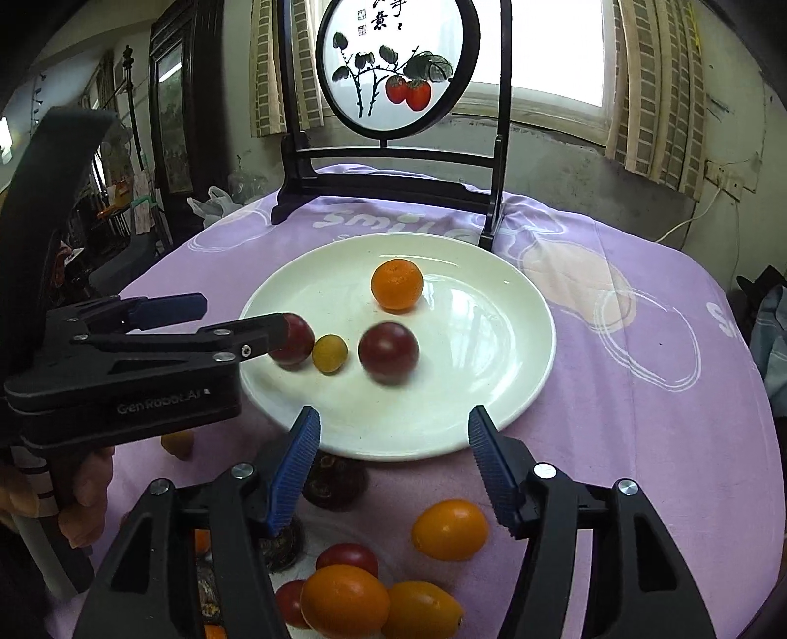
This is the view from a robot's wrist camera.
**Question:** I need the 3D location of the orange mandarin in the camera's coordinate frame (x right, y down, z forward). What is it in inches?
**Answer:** [0.0, -1.7, 9.9]

